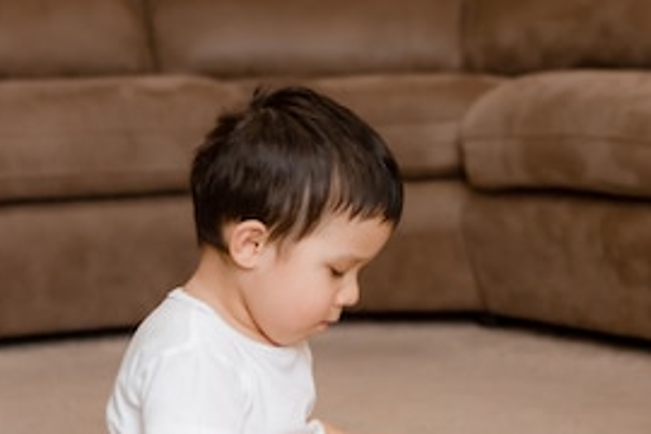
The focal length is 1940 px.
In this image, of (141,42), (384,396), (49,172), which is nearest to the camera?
(384,396)

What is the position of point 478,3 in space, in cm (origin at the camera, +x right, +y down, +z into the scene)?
(37, -51, 468)

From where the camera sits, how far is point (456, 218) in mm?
3995

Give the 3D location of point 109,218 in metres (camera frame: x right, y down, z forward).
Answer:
(-0.43, 0.00, 3.91)

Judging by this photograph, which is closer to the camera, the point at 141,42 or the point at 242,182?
the point at 242,182

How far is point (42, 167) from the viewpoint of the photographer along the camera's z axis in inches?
150

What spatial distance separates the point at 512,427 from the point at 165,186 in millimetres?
1226

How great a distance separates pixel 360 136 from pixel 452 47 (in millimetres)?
2848

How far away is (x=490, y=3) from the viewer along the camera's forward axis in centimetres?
463

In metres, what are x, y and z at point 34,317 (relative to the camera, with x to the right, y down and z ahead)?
(-0.57, 0.20, 3.87)

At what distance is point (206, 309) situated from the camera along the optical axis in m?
1.88

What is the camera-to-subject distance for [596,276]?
11.9ft

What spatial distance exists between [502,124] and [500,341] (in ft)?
1.41

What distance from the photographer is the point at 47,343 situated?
3.94 meters

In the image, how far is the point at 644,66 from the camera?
4.25 m

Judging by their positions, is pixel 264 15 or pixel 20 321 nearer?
pixel 20 321

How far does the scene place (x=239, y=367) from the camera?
73.2 inches

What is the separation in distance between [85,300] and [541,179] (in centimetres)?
94

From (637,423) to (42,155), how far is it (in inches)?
55.6

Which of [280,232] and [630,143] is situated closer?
[280,232]

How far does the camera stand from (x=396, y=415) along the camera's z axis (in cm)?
306

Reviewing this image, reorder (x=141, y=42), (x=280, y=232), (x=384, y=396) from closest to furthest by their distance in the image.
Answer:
(x=280, y=232), (x=384, y=396), (x=141, y=42)

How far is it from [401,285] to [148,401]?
2.20 m
